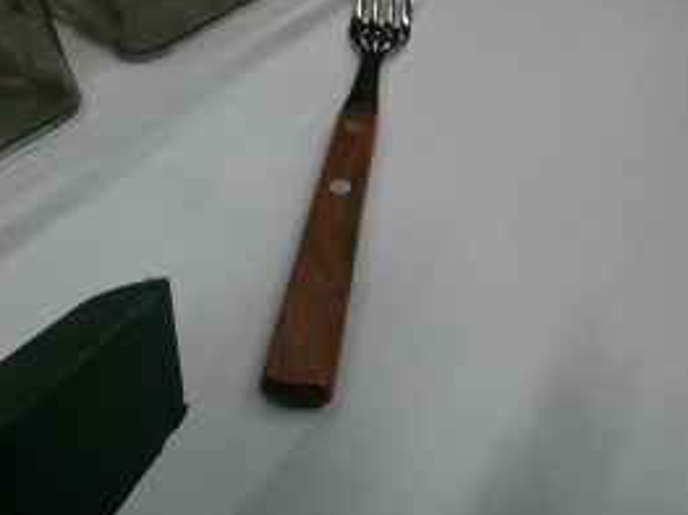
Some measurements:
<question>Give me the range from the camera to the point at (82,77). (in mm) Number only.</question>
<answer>205</answer>
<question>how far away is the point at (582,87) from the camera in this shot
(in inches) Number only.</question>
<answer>8.4</answer>
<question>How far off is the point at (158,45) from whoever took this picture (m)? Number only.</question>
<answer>0.210</answer>
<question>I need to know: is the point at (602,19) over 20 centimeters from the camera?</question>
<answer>Yes.</answer>
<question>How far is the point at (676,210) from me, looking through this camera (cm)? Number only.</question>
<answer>17.4</answer>
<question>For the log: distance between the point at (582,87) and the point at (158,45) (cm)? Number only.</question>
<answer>15.9</answer>
